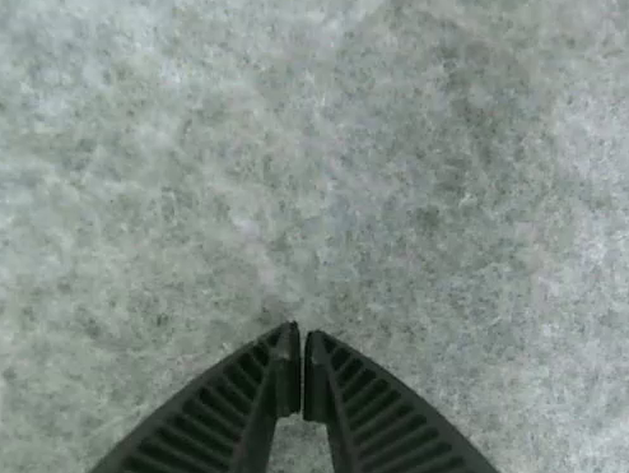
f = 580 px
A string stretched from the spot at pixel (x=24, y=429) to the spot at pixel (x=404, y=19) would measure 4.8 inches.
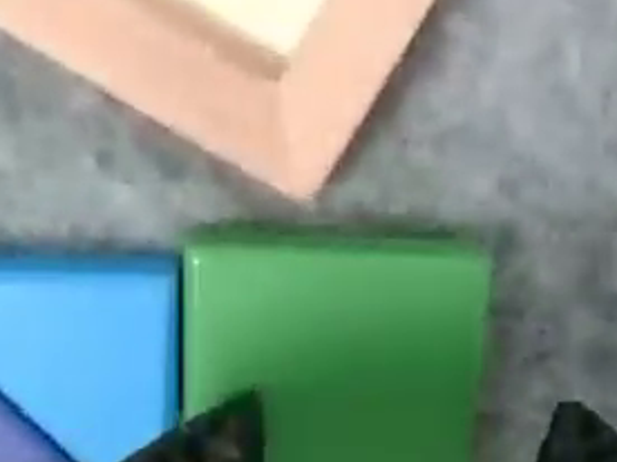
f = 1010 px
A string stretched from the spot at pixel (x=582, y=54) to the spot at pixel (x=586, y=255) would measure 1.0 inches.
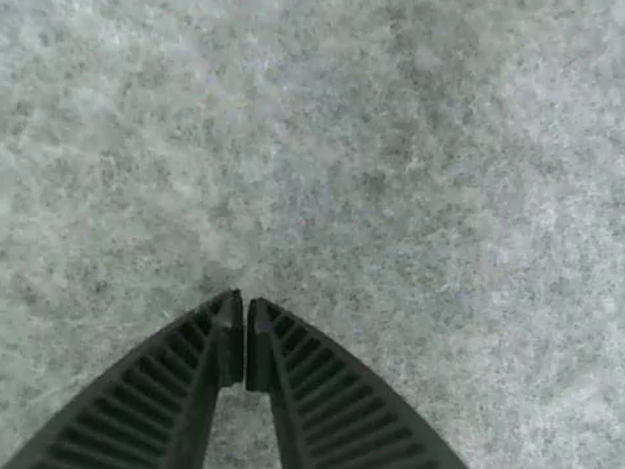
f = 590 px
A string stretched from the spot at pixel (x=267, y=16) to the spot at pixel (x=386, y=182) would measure 1.8 inches.
